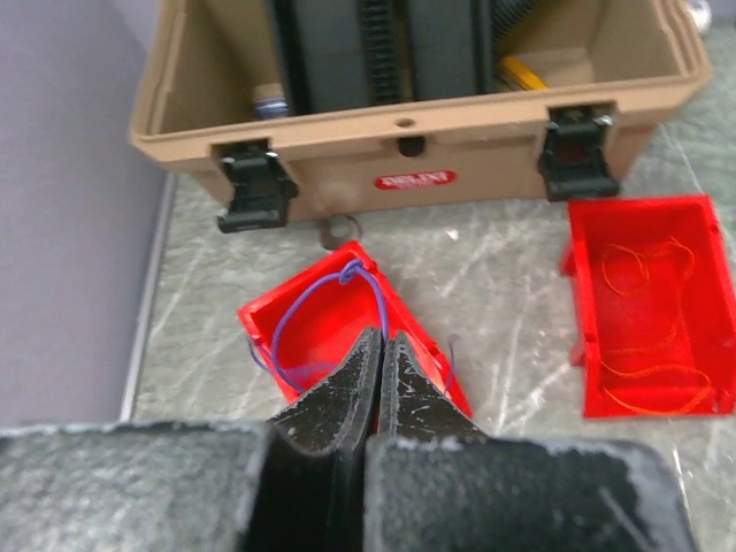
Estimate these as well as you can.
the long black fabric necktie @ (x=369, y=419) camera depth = long black fabric necktie not visible
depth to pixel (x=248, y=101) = 60.0cm
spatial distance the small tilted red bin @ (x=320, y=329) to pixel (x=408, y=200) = 15.9cm
